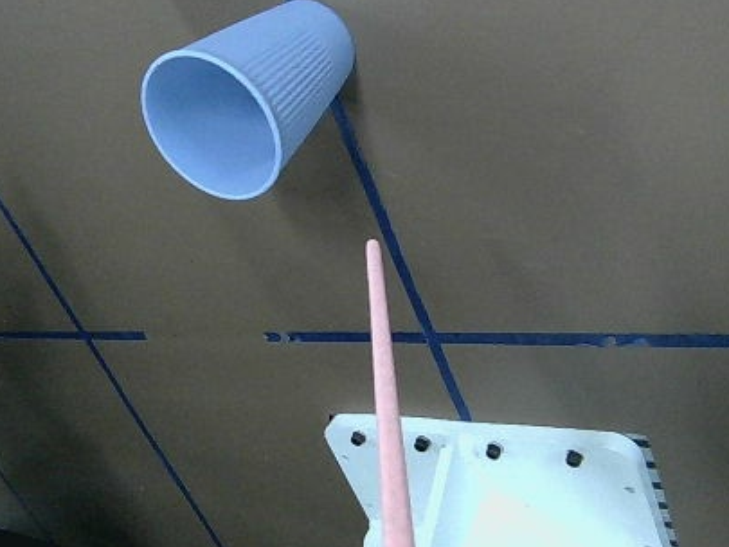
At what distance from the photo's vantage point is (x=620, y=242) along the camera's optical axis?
1.559ft

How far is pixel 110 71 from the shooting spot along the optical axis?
57.9cm

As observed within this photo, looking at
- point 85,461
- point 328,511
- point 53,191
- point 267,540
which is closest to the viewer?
point 53,191

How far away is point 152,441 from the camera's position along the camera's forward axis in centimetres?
88.4

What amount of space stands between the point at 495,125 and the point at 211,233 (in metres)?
0.258

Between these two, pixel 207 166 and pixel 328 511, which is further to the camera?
pixel 328 511

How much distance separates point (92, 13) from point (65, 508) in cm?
78.6

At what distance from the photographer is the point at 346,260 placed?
58.5 centimetres

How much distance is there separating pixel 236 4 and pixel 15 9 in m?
0.195

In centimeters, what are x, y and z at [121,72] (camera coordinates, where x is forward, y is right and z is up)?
(57.6, -17.0, 14.0)

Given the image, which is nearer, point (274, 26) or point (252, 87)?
point (252, 87)

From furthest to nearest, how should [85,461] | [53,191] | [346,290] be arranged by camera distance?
1. [85,461]
2. [53,191]
3. [346,290]

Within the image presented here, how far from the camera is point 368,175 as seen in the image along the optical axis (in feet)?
1.738

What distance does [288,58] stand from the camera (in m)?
0.422

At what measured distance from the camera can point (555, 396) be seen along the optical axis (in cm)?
57.1

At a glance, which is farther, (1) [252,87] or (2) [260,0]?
(2) [260,0]

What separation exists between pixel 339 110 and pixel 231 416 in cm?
37.5

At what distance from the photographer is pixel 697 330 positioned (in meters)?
0.486

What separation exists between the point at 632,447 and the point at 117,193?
0.427m

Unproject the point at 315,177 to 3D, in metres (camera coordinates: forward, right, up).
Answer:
(0.550, -0.032, 0.064)

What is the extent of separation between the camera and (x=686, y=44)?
0.395 meters

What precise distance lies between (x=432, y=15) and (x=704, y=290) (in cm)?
21.3

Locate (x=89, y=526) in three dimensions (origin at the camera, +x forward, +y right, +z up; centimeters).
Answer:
(111.5, -37.3, -34.3)
